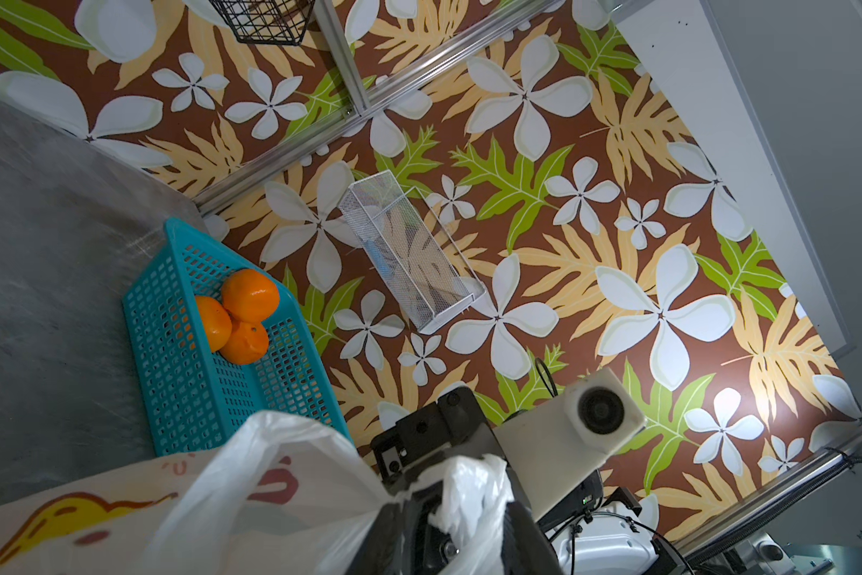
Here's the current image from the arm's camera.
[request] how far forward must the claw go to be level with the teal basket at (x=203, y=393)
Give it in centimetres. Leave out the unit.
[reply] 21.7
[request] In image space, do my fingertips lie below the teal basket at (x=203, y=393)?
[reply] yes
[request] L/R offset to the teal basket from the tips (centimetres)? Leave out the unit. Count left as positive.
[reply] 23.6
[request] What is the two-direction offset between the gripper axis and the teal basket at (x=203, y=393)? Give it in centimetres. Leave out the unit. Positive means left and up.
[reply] 23.6, -12.8
